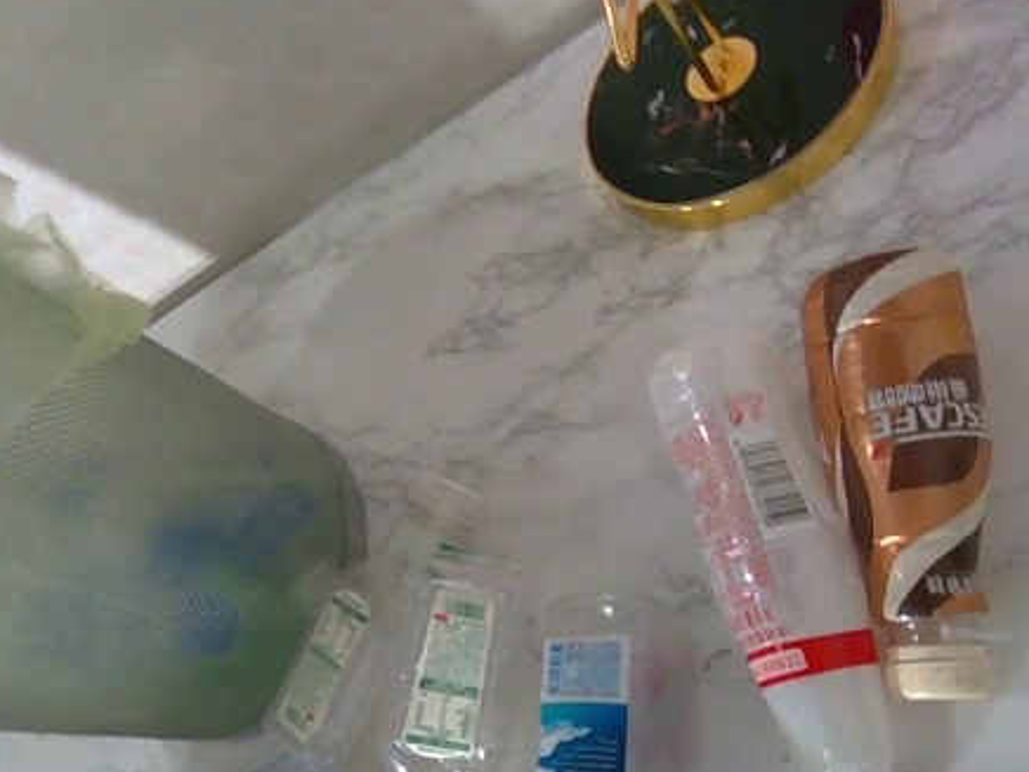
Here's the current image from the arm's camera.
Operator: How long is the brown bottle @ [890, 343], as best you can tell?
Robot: It measures roughly 16.2cm.
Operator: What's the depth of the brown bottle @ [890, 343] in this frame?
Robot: Around 33.7cm.
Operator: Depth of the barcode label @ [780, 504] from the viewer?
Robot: It's roughly 35.1cm from the lens.
